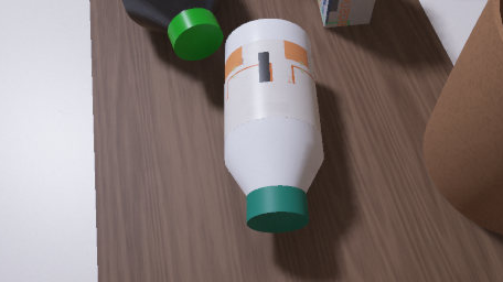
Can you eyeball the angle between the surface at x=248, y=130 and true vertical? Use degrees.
60
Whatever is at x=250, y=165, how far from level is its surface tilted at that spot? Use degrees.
47
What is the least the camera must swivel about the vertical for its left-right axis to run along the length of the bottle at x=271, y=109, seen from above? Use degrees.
88
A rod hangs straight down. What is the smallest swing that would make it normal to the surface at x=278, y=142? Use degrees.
30
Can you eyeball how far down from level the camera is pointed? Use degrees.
61
